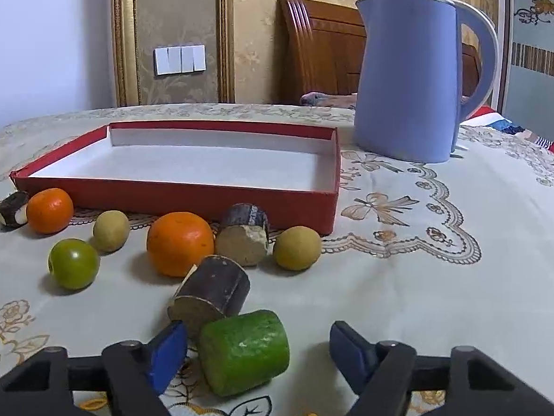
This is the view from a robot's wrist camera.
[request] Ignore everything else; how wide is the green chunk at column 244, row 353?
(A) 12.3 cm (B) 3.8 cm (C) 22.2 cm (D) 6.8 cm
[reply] B
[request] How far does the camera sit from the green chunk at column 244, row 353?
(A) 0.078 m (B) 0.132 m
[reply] B
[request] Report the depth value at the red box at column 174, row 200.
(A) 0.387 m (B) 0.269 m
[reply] B
